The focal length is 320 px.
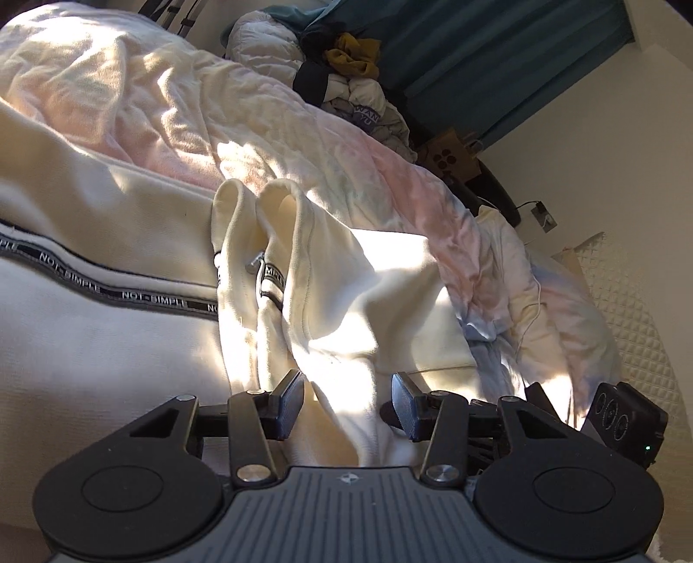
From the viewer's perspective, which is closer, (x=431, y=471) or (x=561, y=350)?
(x=431, y=471)

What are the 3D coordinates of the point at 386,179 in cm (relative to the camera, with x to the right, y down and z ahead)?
(6.3, -21.8, 54.6)

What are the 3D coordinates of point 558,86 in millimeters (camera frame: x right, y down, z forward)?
(1374, -1429, 1430)

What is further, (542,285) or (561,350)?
(542,285)

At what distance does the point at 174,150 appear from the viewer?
24.7 cm

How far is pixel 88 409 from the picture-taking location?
8.7 cm

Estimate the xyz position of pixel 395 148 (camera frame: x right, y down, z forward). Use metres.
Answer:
(0.176, -0.609, 1.166)

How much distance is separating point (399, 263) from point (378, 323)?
97 millimetres

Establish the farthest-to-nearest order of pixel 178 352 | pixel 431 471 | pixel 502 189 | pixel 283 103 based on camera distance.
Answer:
1. pixel 502 189
2. pixel 283 103
3. pixel 178 352
4. pixel 431 471

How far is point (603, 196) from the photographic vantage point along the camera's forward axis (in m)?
1.273

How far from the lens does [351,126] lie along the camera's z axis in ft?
1.723

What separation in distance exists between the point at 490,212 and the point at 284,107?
0.837 metres

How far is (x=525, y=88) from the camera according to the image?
1.468m

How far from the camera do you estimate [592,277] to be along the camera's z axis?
126.0cm

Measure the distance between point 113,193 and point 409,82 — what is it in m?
1.720

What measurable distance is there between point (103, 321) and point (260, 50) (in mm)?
1027

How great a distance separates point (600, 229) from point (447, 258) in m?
1.360

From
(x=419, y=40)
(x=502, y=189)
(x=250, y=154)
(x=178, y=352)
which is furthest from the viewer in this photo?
(x=502, y=189)

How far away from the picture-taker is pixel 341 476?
6.0 centimetres

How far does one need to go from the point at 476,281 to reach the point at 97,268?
0.615 m

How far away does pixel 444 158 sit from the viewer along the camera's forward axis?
1600 millimetres

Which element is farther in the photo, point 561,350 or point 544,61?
point 544,61

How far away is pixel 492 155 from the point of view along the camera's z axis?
1845mm
